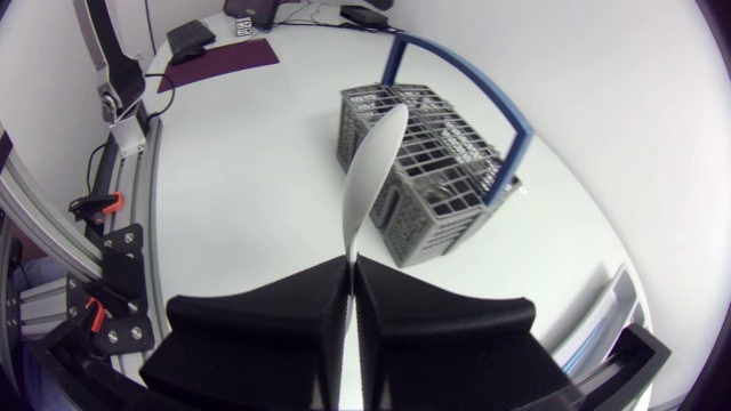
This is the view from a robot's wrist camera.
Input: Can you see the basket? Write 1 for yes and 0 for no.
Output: 1
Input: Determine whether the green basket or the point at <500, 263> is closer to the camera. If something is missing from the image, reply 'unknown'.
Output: unknown
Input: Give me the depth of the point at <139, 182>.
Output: 28.7 cm
